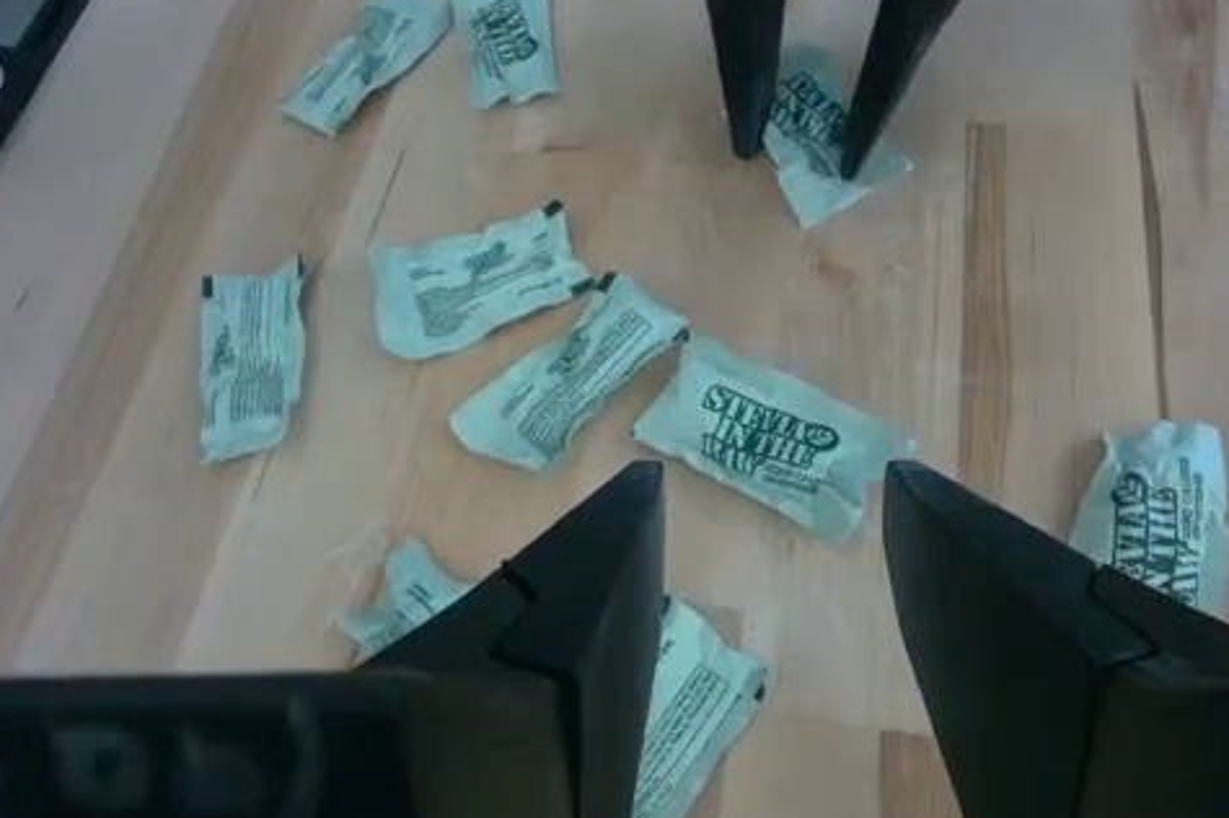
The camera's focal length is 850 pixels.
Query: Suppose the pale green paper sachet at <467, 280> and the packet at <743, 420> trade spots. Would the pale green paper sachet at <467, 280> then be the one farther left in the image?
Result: no
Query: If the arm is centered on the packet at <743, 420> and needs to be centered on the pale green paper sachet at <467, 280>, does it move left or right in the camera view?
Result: left
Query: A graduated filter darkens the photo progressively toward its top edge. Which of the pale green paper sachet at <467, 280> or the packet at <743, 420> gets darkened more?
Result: the pale green paper sachet
